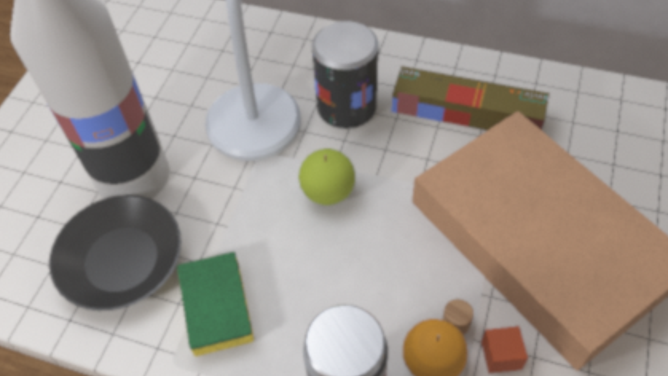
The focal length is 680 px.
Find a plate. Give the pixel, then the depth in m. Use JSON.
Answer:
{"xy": [115, 252], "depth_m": 0.733}

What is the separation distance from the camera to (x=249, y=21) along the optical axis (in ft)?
3.081

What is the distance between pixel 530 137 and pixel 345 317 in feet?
1.074

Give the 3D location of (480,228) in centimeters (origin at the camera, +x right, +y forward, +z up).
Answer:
(14.6, 68.3, -4.1)

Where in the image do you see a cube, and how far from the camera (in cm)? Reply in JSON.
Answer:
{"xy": [504, 349], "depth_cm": 62.9}

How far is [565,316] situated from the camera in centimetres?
62.8

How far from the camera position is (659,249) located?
2.176ft

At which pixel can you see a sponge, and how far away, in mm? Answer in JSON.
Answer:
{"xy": [214, 305], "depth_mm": 671}

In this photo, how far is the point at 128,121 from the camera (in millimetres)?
677

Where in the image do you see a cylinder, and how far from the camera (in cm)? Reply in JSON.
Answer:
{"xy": [458, 314], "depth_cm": 65.5}

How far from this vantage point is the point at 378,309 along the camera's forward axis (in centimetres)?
68.9

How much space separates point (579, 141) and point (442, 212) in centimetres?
21.3

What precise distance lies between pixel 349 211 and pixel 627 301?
292 millimetres

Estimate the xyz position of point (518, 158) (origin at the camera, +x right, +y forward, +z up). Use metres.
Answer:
(0.196, 0.730, 0.031)

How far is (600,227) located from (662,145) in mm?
184

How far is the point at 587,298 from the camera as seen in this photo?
0.637 meters

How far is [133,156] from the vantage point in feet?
2.334

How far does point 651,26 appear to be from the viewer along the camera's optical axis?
980 mm
